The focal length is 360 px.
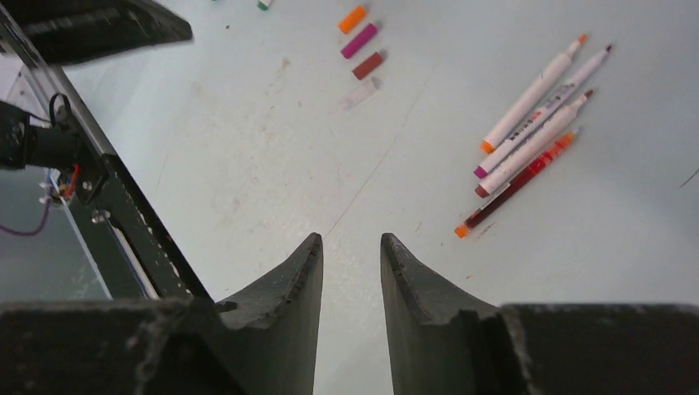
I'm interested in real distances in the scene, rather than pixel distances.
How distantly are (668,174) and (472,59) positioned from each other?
16.8cm

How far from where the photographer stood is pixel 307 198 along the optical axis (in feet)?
1.219

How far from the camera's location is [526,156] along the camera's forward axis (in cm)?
27.2

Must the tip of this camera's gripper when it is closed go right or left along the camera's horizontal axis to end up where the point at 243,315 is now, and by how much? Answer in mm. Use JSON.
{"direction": "left", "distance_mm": 20}

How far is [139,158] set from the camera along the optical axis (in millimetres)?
510

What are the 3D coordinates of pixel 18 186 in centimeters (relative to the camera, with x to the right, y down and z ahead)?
(-63.3, -2.2, 66.5)

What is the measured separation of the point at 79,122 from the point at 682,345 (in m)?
0.741

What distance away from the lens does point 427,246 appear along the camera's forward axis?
0.310 meters

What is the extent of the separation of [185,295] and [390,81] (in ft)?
1.152

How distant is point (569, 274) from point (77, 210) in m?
0.672

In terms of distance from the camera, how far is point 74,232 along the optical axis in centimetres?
56.2

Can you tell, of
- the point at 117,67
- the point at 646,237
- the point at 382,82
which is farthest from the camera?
the point at 117,67

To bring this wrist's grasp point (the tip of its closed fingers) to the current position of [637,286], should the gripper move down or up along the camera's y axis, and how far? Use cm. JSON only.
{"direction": "down", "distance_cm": 4.3}

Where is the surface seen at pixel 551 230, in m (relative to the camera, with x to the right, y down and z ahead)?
(0.152, 0.024, 0.268)

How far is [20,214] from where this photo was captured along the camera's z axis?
0.652m

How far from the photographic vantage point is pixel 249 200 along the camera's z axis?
40.8cm

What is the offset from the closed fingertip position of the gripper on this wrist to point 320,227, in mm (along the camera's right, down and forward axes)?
(-32, 12, 212)

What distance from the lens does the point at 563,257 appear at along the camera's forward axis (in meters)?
0.263

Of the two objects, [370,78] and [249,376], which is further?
[370,78]

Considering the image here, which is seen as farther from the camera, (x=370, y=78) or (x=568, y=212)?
(x=370, y=78)

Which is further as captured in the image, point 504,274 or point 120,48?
point 504,274

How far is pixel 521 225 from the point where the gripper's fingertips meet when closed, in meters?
0.185

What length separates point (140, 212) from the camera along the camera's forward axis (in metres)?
0.495

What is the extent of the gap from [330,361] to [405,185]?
0.605ft

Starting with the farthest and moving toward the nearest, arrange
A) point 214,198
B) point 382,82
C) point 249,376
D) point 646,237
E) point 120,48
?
point 214,198
point 382,82
point 646,237
point 120,48
point 249,376

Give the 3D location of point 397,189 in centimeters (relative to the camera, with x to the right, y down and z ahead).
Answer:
(4.2, -0.8, 32.7)

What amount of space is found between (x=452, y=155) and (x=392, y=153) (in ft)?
0.183
